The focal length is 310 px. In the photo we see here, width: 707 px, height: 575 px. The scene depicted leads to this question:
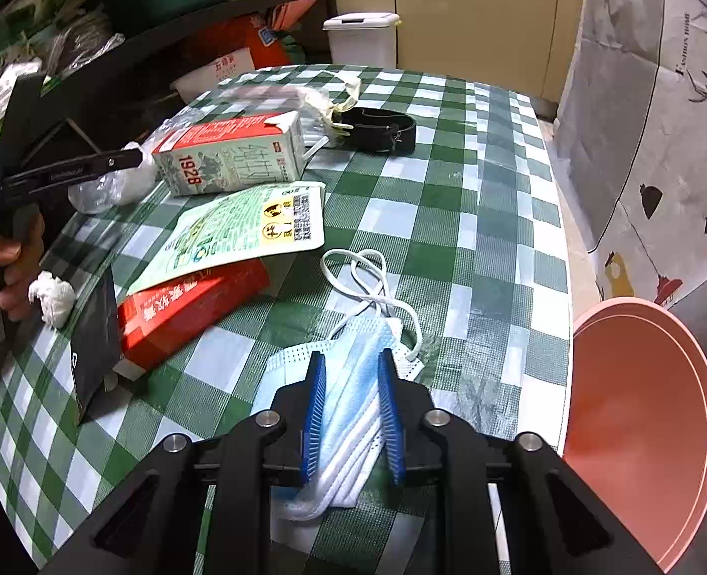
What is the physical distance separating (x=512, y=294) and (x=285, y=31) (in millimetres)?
957

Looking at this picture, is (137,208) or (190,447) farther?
(137,208)

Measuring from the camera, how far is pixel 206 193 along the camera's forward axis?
223 mm

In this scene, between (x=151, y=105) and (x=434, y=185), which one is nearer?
(x=434, y=185)

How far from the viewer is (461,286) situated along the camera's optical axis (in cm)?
15.7

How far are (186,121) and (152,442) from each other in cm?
39.3

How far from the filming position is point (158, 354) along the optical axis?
139 millimetres

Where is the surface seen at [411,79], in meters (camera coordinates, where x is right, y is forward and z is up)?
(0.078, 0.339, 0.278)

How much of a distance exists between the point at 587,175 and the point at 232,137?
781 mm

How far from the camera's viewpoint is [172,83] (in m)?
0.407

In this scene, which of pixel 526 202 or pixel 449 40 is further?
pixel 449 40

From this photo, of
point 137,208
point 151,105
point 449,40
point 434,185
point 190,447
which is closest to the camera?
point 190,447

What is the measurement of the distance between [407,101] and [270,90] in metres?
0.193

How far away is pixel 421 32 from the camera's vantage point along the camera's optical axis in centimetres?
76.9

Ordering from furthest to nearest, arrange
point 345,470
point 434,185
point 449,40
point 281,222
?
point 449,40 > point 434,185 > point 281,222 > point 345,470

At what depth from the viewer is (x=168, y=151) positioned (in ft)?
0.616

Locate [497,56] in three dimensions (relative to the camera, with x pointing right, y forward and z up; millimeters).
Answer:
(504, 756, 801)

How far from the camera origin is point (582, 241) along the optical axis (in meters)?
0.557

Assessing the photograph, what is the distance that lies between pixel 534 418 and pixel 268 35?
92.9cm

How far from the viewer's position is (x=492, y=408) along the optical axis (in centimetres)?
12.0

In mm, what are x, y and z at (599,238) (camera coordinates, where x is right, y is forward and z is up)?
(535, 505, 106)

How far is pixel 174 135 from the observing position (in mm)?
199

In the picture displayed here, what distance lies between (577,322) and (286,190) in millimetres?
208
